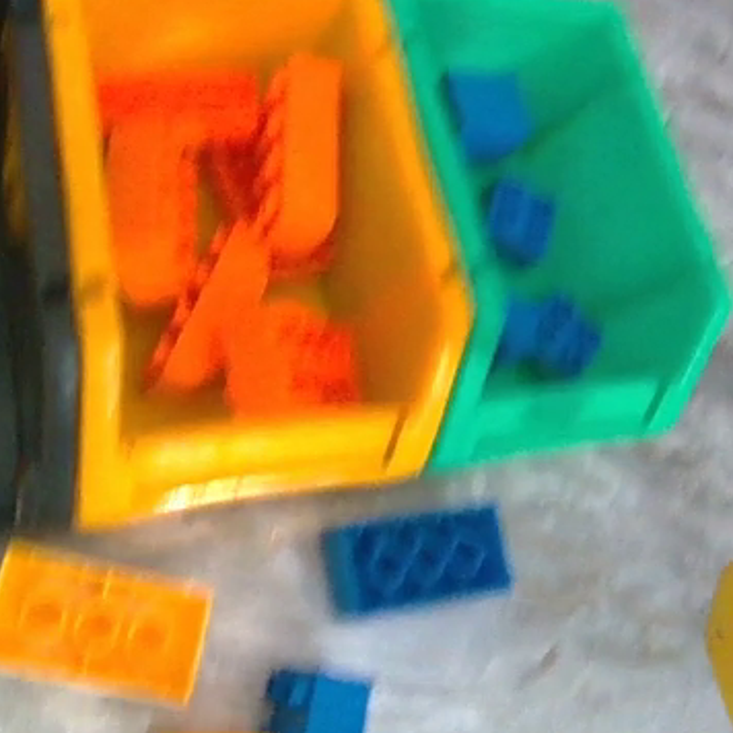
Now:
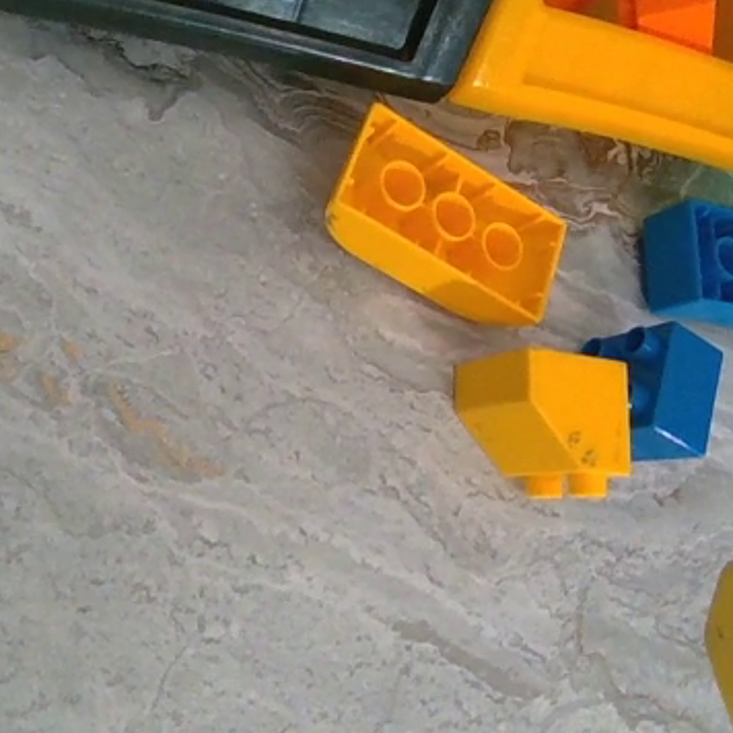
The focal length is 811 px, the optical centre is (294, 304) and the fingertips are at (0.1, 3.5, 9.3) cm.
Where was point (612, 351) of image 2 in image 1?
[277, 695]
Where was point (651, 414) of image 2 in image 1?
out of view
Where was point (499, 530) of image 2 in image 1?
out of view
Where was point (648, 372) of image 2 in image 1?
[297, 725]
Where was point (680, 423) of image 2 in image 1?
out of view
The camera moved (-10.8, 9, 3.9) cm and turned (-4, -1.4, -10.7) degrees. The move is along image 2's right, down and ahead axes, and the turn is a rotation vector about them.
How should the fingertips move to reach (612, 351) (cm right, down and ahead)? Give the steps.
Same point in image 1: (277, 695)
Lens distortion: small
Corrected for the turn = (277, 695) rotated by (4, 1.4, 10.7) degrees = (232, 620)
Parallax in x = 232 − 612 = -380 px
Pixels from centre = 232 − 294 = -62 px
Depth = (focal length × move right − pixels from centre × move ahead) ÷ parallax = (811 × (-10.8) − (-62) × 3.9) ÷ (-380) = (-8758.8 − (-241.8)) ÷ (-380) = -8517 ÷ (-380) = 22.4 cm
Right of the camera = (x − centre x) × depth ÷ focal length = (612 − 294) × 22.4 ÷ 811 = 8.8 cm
Down from the camera = (y − centre y) × depth ÷ focal length = (351 − 304) × 22.4 ÷ 811 = 1.3 cm
Offset = (right, down, depth) − fingertips = (8.8, 1.3, 22.4) − (0.1, 3.5, 9.3) = (8.7, -2.2, 13.1) cm
Would closing now pinch that exact spot? no
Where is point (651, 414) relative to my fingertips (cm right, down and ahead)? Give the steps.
Same point in image 1: out of view, so can't triangulate
Depth ≈ 20.6 cm
Right of the camera = (x − centre x) × depth ÷ focal length = (651 − 294) × 20.6 ÷ 811 = 9.1 cm
Down from the camera = (y − centre y) × depth ÷ focal length = (414 − 304) × 20.6 ÷ 811 = 2.8 cm
Offset = (right, down, depth) − fingertips = (9.1, 2.8, 20.6) − (0.1, 3.5, 9.3) = (9.0, -0.7, 11.3) cm
Would closing now pinch that exact spot? no
